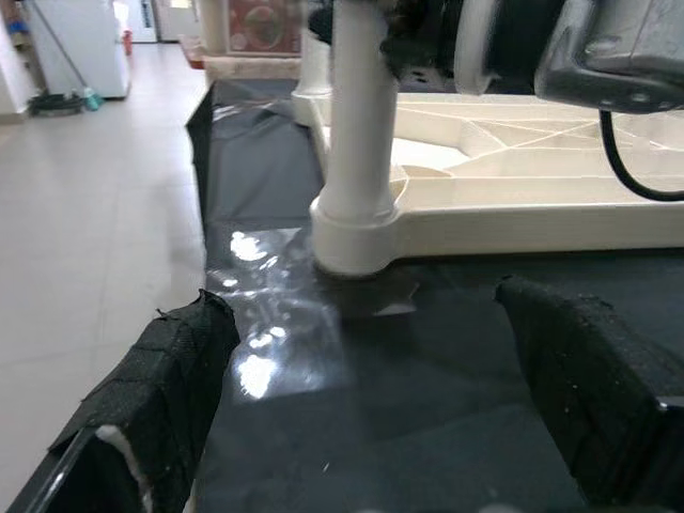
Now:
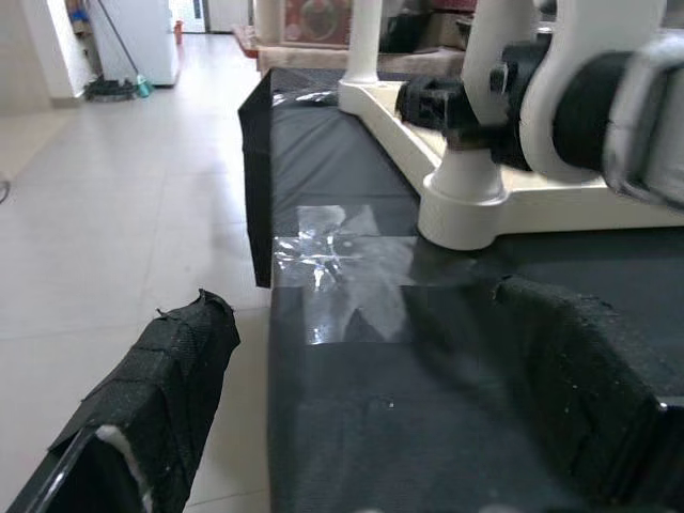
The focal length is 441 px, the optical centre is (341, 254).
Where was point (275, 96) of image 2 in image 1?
[217, 110]
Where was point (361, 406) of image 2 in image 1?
[286, 445]
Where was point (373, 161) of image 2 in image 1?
[314, 177]
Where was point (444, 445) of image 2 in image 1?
[369, 479]
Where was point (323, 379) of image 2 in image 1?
[248, 419]
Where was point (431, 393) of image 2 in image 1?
[359, 424]
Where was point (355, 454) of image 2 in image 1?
[276, 499]
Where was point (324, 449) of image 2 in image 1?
[244, 496]
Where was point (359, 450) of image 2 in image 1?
[281, 494]
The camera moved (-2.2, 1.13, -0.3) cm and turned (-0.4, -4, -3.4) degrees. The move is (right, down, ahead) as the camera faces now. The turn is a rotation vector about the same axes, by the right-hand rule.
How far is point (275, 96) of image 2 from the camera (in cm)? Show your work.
Same point in image 1: (217, 110)
Lens distortion: small
Without the rotation = (217, 110) rotated by (0.4, 4, 3.4) degrees = (258, 103)
Disparity in x = 258 - 275 = -17 px
Pixels from centre = 258 - 341 = -83 px
Depth = (focal length * move right - pixels from centre * move ahead) / disparity = (441 * (-2.2) - (-83) * (-0.3)) / (-17) = (-970.2 - 24.9) / (-17) = -995.1 / (-17) = 58.5 cm
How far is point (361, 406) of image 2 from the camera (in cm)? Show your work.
Same point in image 1: (286, 445)
Lens distortion: small
Without the rotation = (286, 445) rotated by (0.4, 4, 3.4) degrees = (306, 437)
Disparity in x = 306 - 361 = -55 px
Pixels from centre = 306 - 341 = -35 px
Depth = (focal length * move right - pixels from centre * move ahead) / disparity = (441 * (-2.2) - (-35) * (-0.3)) / (-55) = (-970.2 - 10.5) / (-55) = -980.7 / (-55) = 17.8 cm
